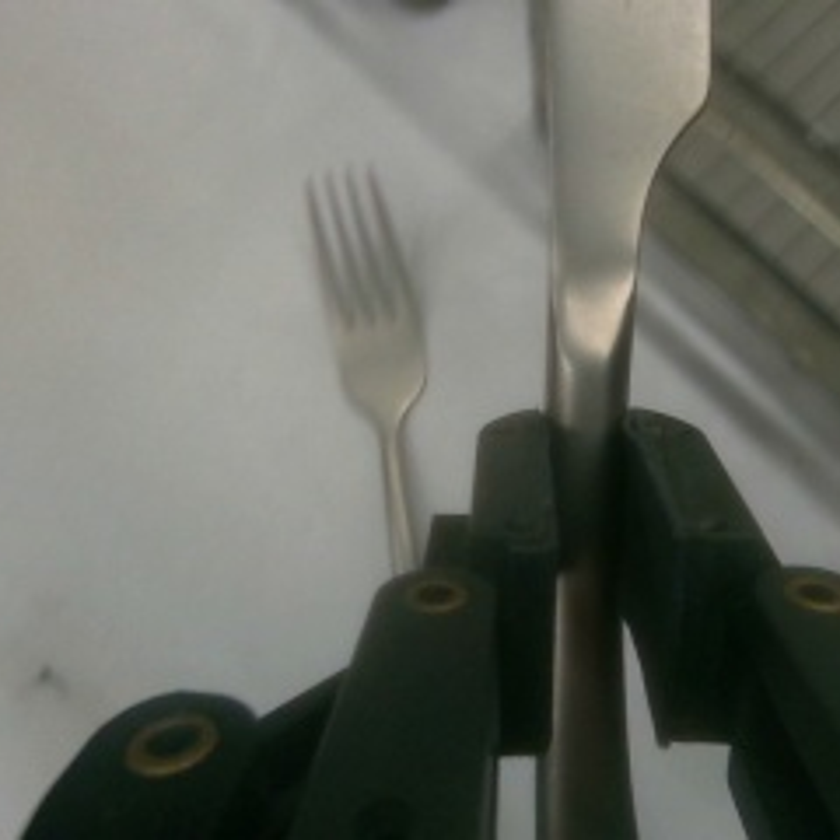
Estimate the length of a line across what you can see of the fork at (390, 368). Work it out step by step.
True size ≈ 2.4 cm
Edge pixels: (340, 379), (426, 361)
Size in pixels = √((426 − 340)² + (379 − 361)²) = 88 px
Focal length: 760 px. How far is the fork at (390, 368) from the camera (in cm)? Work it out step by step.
Depth = focal length × true size / size in pixels = 760 × 2.4 / 88 = 20.7 cm
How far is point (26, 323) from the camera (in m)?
0.215
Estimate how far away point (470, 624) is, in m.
0.064
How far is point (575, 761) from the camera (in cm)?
9.2
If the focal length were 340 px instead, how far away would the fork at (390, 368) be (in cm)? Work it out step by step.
Depth = focal length × true size / size in pixels = 340 × 2.4 / 88 = 9.3 cm
